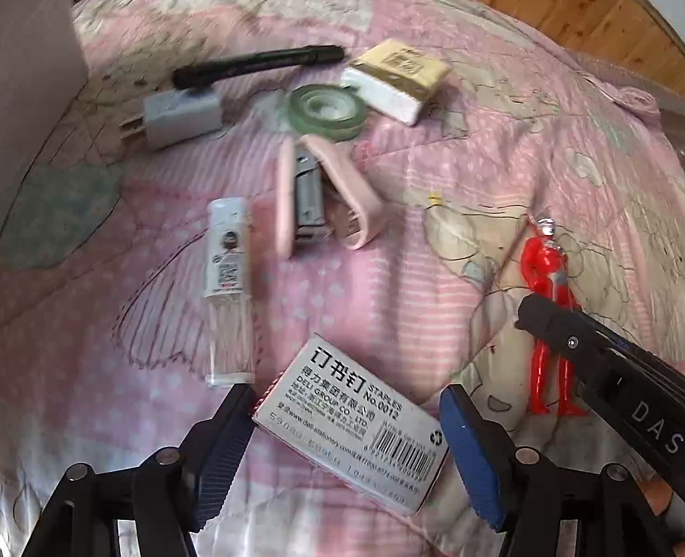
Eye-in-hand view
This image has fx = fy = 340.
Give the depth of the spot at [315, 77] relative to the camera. Depth: 0.200m.
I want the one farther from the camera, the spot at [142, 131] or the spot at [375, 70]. The spot at [375, 70], it's more distant.
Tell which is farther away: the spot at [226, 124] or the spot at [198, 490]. Looks like the spot at [226, 124].
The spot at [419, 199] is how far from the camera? 0.173m or so.
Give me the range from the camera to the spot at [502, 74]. Around 0.278m.
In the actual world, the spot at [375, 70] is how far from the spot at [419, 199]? Around 0.092m.
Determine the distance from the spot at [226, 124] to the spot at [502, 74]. Estimated: 0.289m.
